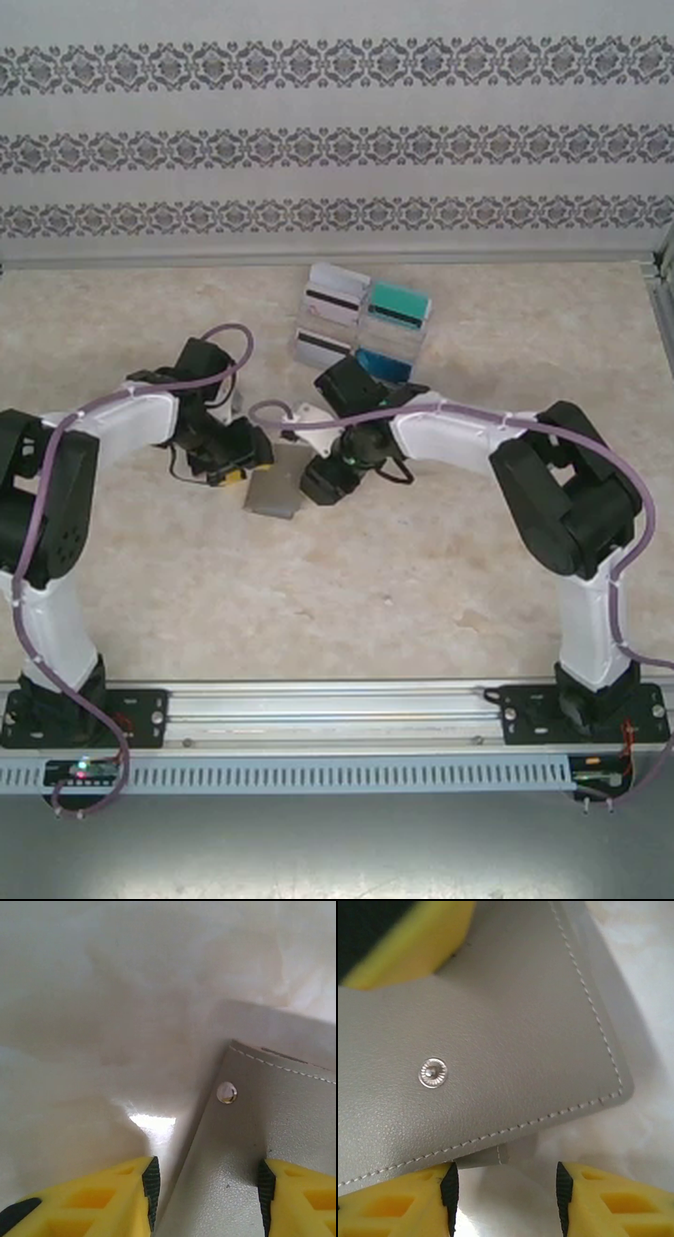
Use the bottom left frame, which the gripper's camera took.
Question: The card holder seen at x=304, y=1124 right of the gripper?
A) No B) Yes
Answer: B

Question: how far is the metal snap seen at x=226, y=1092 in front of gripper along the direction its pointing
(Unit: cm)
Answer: 0.6cm.

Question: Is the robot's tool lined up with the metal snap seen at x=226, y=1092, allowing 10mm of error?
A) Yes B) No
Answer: B

